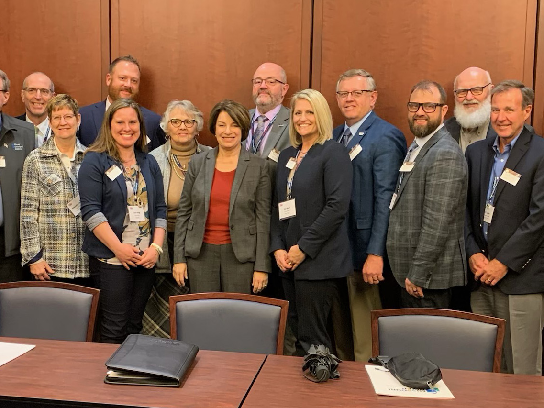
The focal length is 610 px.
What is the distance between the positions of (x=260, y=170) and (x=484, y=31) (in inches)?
79.7

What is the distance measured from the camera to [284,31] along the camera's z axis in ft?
14.9

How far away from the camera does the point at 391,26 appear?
14.5 feet

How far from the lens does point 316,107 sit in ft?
10.7

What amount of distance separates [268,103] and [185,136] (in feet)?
2.37

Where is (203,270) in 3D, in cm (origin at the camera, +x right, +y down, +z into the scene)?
(-39, 38, 343)

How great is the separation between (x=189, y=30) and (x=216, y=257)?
2.08 m

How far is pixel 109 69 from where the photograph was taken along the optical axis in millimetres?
4523

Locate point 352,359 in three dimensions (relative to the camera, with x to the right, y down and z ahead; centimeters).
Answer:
(51, 98, 386)

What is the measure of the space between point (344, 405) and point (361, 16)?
11.1 feet

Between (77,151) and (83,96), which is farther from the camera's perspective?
(83,96)

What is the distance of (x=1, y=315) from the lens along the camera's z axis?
256cm

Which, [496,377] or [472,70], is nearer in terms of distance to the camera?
[496,377]

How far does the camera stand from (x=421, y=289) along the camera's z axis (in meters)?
3.27

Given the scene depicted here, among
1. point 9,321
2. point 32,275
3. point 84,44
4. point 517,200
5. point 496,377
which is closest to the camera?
point 496,377

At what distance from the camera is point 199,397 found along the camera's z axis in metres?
1.72

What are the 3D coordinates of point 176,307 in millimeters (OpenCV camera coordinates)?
(-383, 415, 2442)

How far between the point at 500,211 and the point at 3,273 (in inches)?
113

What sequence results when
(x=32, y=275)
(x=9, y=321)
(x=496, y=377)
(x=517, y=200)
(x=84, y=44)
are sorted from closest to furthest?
(x=496, y=377) < (x=9, y=321) < (x=517, y=200) < (x=32, y=275) < (x=84, y=44)

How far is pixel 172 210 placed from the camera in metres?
3.70

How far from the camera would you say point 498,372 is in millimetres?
2167

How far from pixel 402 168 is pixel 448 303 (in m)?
0.76

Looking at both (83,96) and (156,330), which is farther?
(83,96)
